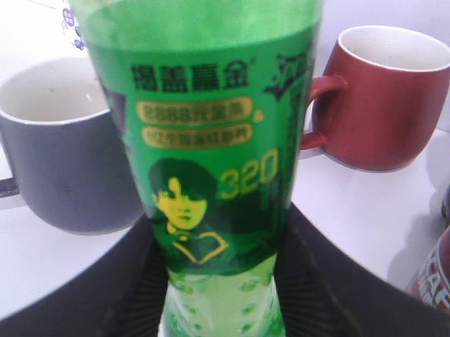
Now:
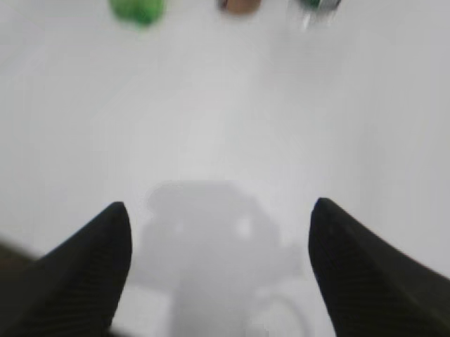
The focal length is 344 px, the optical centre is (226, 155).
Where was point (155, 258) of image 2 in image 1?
out of view
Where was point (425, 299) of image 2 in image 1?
on the gripper
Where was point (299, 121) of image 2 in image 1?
out of view
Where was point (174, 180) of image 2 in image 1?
out of view
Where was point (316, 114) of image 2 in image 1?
out of view
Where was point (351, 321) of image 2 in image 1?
on the gripper
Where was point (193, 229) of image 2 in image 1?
out of view
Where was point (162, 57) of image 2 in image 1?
out of view
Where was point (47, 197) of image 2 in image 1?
out of view
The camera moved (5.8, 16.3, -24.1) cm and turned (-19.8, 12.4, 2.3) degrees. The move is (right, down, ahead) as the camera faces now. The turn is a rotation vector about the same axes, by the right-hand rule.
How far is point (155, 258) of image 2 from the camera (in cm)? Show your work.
In image 1: out of view, so can't triangulate
Estimated depth ~ 31.5 cm
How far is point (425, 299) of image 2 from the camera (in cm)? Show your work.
In image 1: it moves with the camera, so can't triangulate
Estimated depth ~ 6.5 cm
